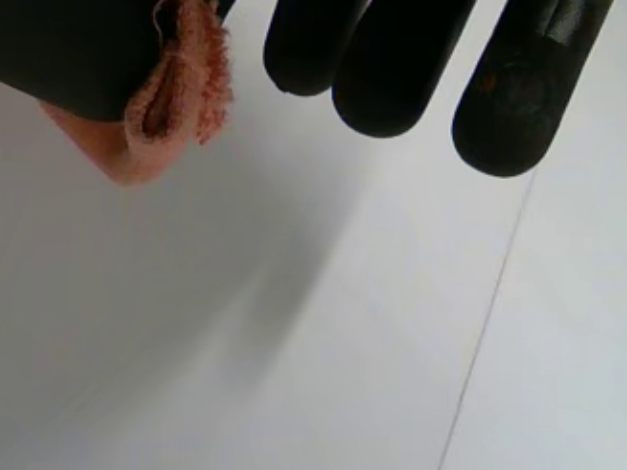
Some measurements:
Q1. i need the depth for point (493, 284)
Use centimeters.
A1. 26.1

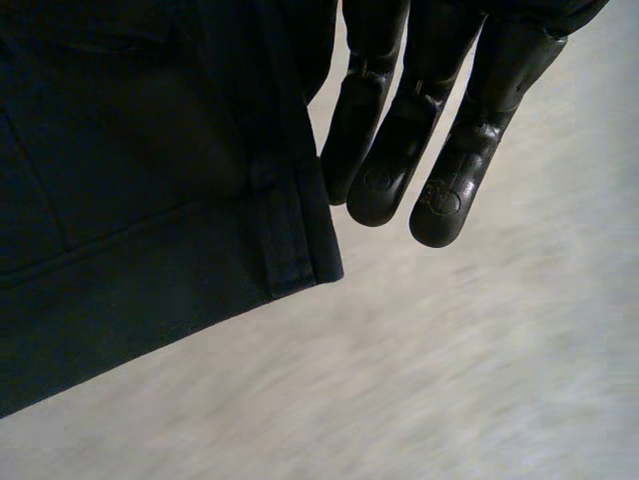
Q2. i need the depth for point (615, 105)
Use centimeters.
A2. 83.6

